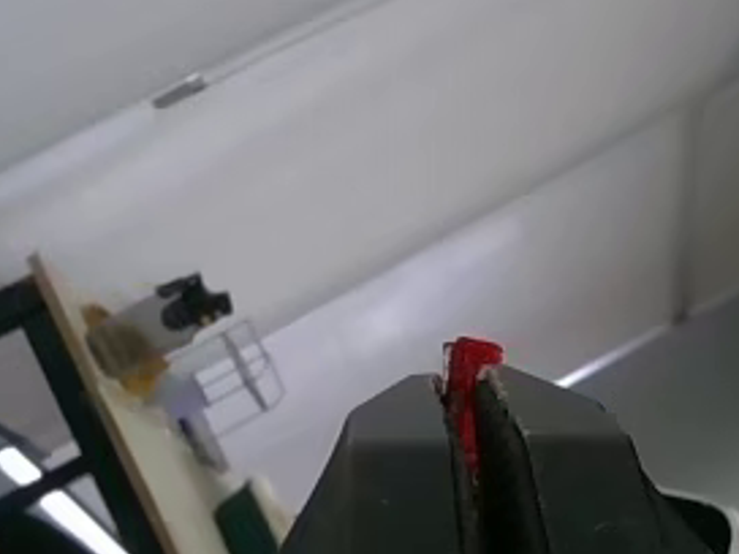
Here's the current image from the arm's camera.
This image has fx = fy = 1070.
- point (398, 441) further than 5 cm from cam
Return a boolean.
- True
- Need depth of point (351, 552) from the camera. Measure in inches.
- 2.6 in
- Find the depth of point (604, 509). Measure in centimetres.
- 6.9 cm
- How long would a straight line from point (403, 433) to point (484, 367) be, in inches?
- 0.8 in
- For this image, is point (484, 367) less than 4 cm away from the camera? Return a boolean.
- False
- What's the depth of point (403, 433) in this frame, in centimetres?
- 7.8 cm
